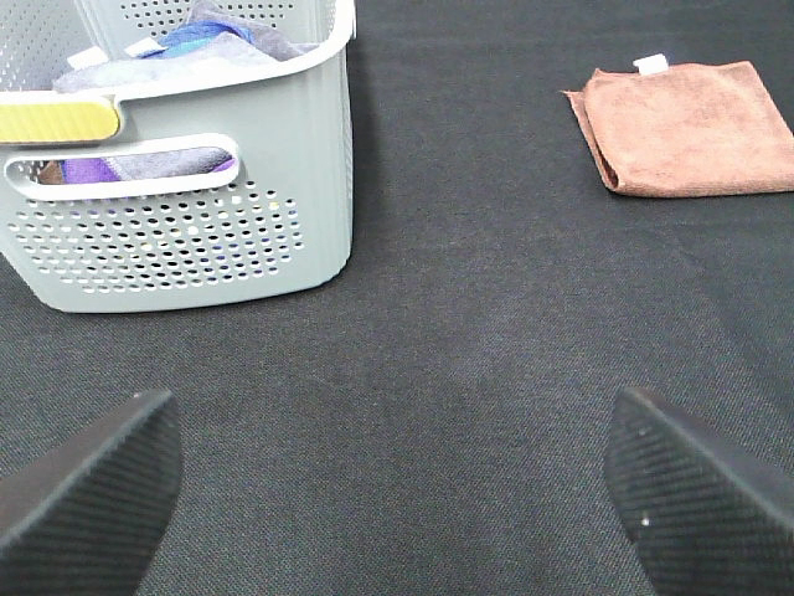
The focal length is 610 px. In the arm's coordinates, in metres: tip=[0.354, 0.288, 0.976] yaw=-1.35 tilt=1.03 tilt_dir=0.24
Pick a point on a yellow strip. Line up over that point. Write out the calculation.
Yellow strip: pixel (56, 121)
Going straight down, the gripper lands: below the image
Error right in the image ≈ -0.159 m
Error up in the image ≈ 0.184 m
Image right, in the arm's axes = (cos(yaw), sin(yaw)) = (cos(-1.35), sin(-1.35)) = (0.219, -0.976)
Image up, in the arm's axes = (-sin(yaw), cos(yaw)) = (0.976, 0.219)
Move = error right × image right + error up × image up = -0.159 × (0.219, -0.976) + 0.184 × (0.976, 0.219) = (0.145, 0.195) m
Target = tip + move = (0.354, 0.288) + (0.145, 0.195) = (0.499, 0.483) m
Length of the move = √(0.145² + 0.195²) = 0.243 m
Lined up before the move (within 0.02 m)? 0.243 ≥ 0.02, so no
